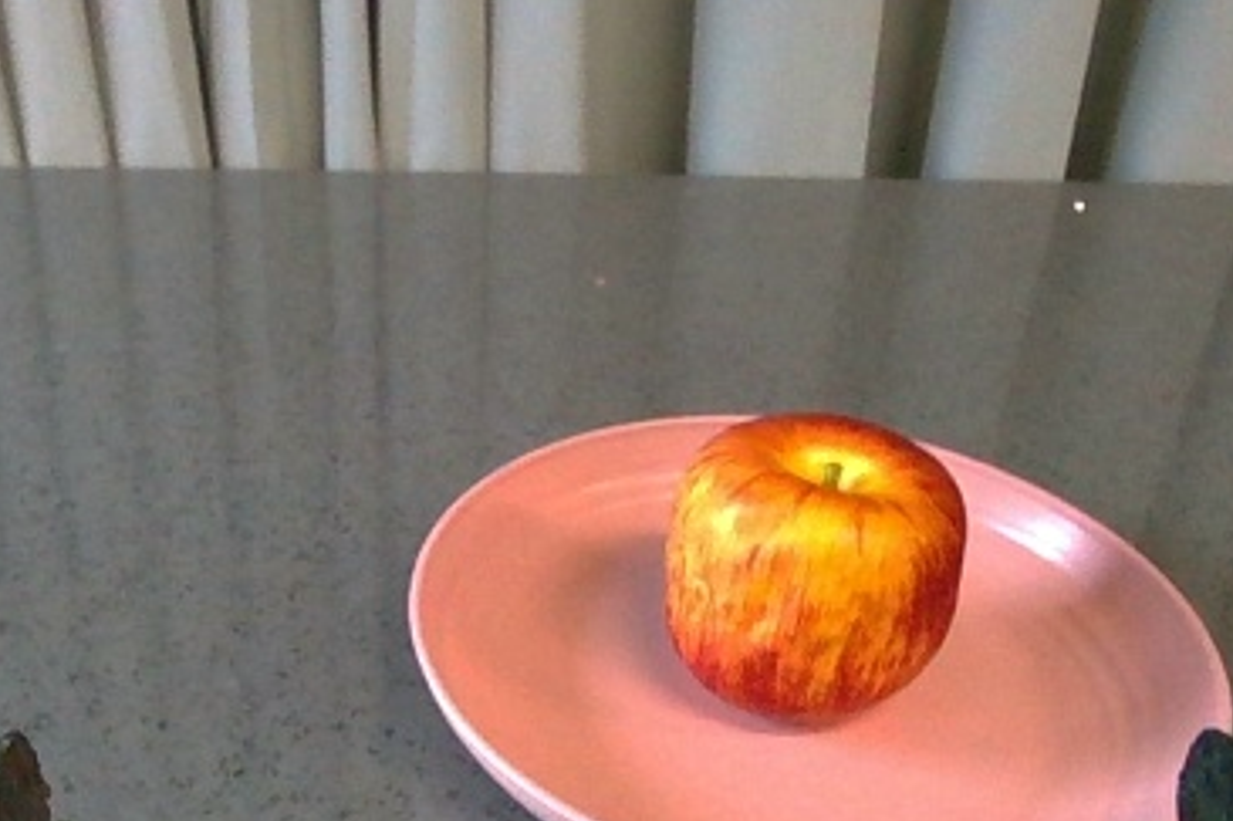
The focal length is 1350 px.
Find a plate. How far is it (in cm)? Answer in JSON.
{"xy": [998, 788], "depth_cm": 30.7}
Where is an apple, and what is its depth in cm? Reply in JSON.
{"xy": [819, 525], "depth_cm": 29.3}
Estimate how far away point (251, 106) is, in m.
0.696
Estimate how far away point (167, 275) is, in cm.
59.1
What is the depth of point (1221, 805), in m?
0.093
